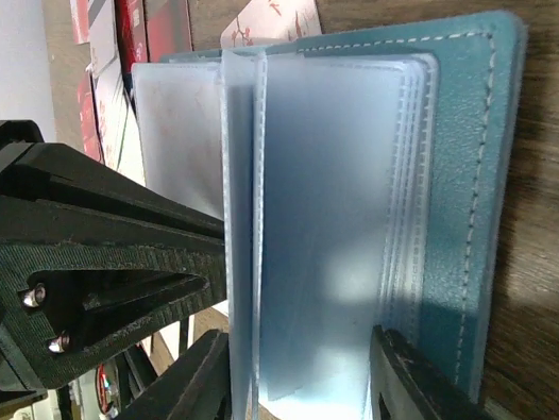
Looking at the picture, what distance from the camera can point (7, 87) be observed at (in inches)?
23.81

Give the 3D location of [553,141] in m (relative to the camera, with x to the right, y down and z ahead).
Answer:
(0.045, -0.011, 0.065)

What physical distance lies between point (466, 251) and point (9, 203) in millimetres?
117

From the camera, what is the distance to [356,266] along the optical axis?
88 mm

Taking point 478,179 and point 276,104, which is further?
point 276,104

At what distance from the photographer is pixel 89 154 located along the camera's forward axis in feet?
1.29

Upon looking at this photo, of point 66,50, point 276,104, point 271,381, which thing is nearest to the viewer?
point 276,104

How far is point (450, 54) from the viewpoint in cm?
6.9

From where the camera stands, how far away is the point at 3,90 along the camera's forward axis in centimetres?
60.3

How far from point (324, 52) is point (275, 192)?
0.04 metres

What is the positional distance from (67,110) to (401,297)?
1.642ft

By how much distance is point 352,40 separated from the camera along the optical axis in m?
0.09

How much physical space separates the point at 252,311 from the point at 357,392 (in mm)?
31

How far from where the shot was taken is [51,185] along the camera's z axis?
13.2cm

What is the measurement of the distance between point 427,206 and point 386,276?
17mm

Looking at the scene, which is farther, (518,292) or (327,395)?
(327,395)

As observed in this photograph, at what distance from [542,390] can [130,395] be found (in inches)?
16.25

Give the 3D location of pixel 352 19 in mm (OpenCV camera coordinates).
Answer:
(17, -46, 98)

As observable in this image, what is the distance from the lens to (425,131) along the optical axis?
0.244 ft

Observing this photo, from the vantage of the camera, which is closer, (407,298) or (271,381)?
(407,298)

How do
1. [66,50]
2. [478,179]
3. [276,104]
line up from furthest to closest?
[66,50] > [276,104] > [478,179]

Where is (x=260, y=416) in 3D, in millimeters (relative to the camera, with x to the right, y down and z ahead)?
(-8, 85, 172)

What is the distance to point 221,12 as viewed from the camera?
15.1cm
